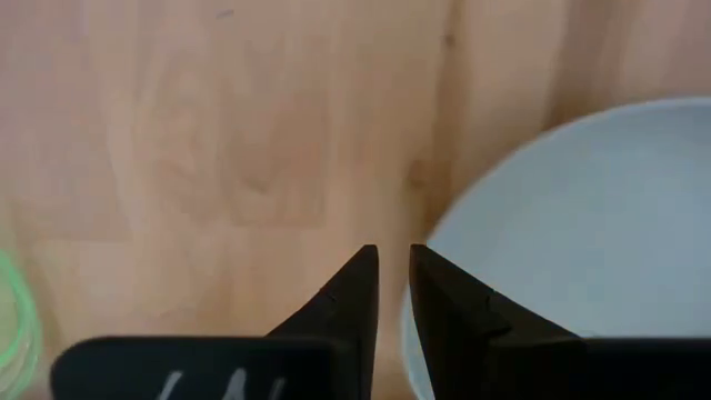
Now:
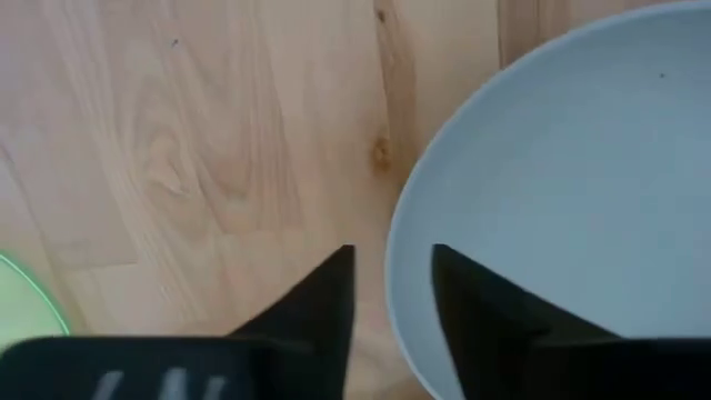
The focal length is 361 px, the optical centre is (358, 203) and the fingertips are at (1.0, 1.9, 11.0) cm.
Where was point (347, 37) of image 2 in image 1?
[411, 54]
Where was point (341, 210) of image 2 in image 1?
[365, 218]
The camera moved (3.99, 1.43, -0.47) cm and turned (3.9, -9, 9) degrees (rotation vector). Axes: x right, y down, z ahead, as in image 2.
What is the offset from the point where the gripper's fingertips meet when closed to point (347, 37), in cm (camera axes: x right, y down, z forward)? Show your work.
Same point in image 1: (411, 54)
Lens distortion: small
With the camera's turn undone = (411, 54) rotated by (-3.9, 9, -9) degrees = (446, 67)
Parallax in x = 446 - 347 = 99 px
Pixels from centre = 446 - 358 = 88 px
Depth = (focal length × move right - pixels from centre × move ahead) / parallax = (361 × 3.99 - 88 × (-0.47)) / 99 = (1440.39 - (-41.36)) / 99 = 1481.75 / 99 = 15.0 cm
Right of the camera = (x - centre x) × depth / focal length = (347 - 358) × 15.0 / 361 = -0.5 cm
Down from the camera = (y - centre y) × depth / focal length = (37 - 203) × 15.0 / 361 = -6.9 cm
From the fingertips = (right, down, depth) - fingertips = (-0.5, -6.9, 15.0) - (1.0, 1.9, 11.0) = (-1.5, -8.8, 4.0) cm
Would the fingertips close on that exact spot? no
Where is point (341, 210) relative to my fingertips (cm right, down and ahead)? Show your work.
Same point in image 1: (365, 218)
Lens distortion: small
With the camera's turn undone = (365, 218) rotated by (-3.9, 9, -9) degrees = (427, 237)
Parallax in x = 427 - 341 = 86 px
Pixels from centre = 427 - 358 = 69 px
Depth = (focal length × move right - pixels from centre × move ahead) / parallax = (361 × 3.99 - 69 × (-0.47)) / 86 = (1440.39 - (-32.43)) / 86 = 1472.82 / 86 = 17.1 cm
Right of the camera = (x - centre x) × depth / focal length = (341 - 358) × 17.1 / 361 = -0.8 cm
Down from the camera = (y - centre y) × depth / focal length = (210 - 203) × 17.1 / 361 = 0.3 cm
From the fingertips = (right, down, depth) - fingertips = (-0.8, 0.3, 17.1) - (1.0, 1.9, 11.0) = (-1.8, -1.6, 6.1) cm
Would the fingertips close on that exact spot? no
